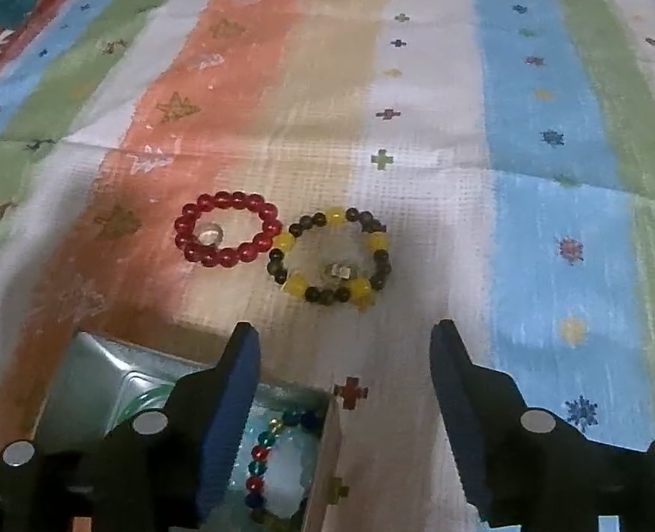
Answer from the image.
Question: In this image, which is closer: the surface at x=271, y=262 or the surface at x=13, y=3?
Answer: Pretty sure it's the surface at x=271, y=262.

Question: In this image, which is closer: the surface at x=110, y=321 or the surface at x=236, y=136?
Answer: Pretty sure it's the surface at x=110, y=321.

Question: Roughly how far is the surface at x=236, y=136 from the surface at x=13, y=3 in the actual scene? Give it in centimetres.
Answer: roughly 56.7 centimetres

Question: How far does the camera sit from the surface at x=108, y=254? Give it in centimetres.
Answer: 30.9 centimetres from the camera.

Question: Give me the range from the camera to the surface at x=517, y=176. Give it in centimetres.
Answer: It's 31.7 centimetres away.

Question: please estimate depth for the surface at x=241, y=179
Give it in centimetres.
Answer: Close to 34.2 centimetres.

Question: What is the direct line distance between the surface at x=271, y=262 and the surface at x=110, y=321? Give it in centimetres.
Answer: 11.6 centimetres or so.

